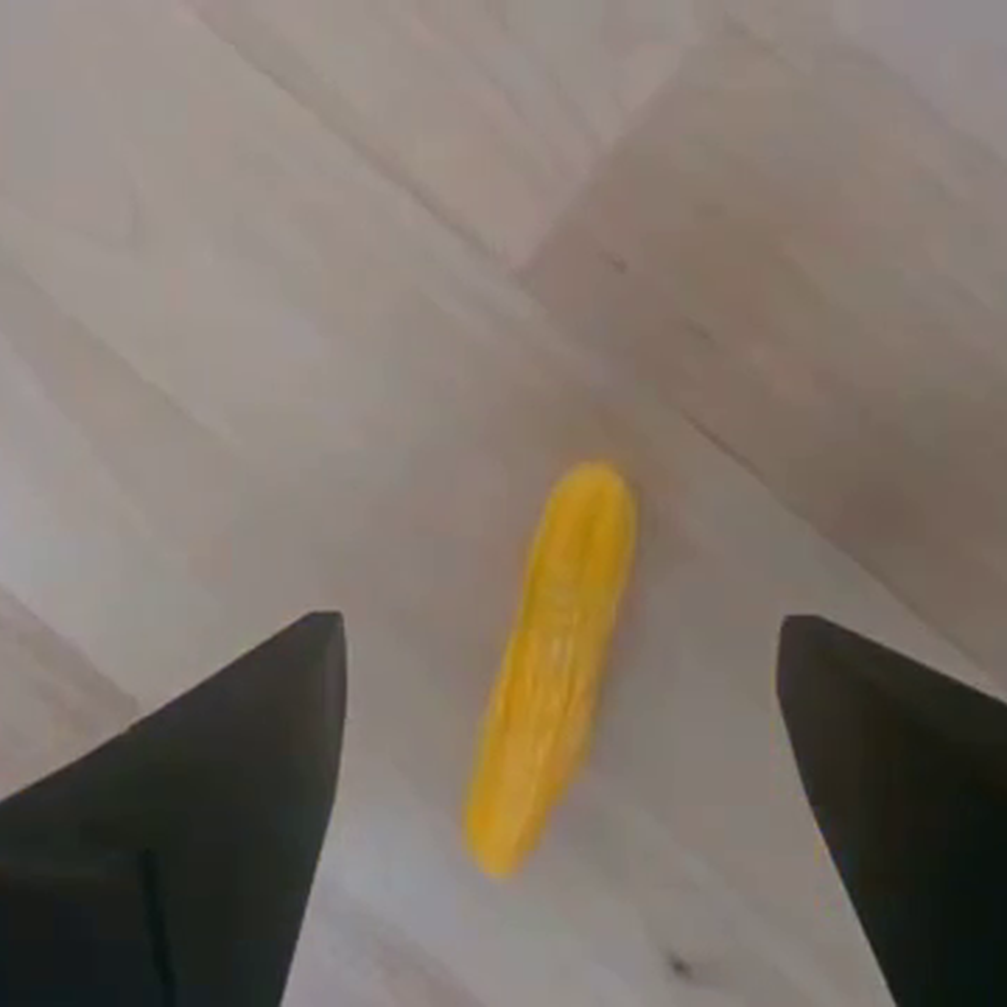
viewer distance to the short yellow carrot-like stick (centimeters): 12
